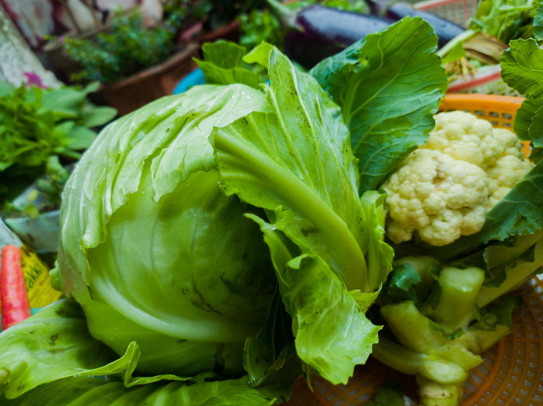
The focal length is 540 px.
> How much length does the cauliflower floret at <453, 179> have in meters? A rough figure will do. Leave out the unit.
0.12
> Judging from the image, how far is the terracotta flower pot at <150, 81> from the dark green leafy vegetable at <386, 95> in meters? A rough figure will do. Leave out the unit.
0.52
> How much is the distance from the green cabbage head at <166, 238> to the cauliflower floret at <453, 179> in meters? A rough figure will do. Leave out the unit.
0.21
